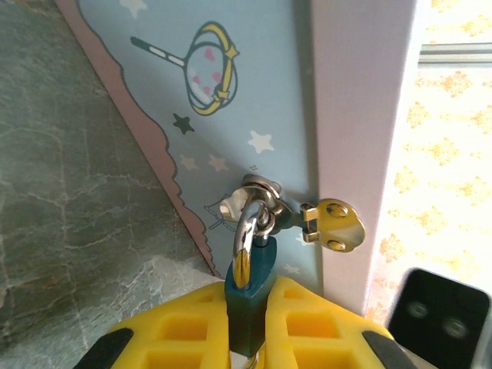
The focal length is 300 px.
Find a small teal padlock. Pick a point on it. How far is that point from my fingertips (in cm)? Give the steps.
Where the fingertips would meet: pixel (246, 297), depth ≈ 9.4 cm
Small teal padlock: pixel (250, 280), depth ≈ 7.6 cm
Ahead = object depth − fingertip depth = 7.6 − 9.4 = -1.8 cm
Right of the fingertips ≈ 0.1 cm
Down from the fingertips ≈ -1.1 cm
Distance = √(ahead² + right² + down²) = √((-1.8)² + 0.1² + (-1.1)²) = 2.1 cm
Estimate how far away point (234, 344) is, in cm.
8.1
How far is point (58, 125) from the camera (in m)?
0.074
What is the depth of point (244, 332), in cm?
7.8
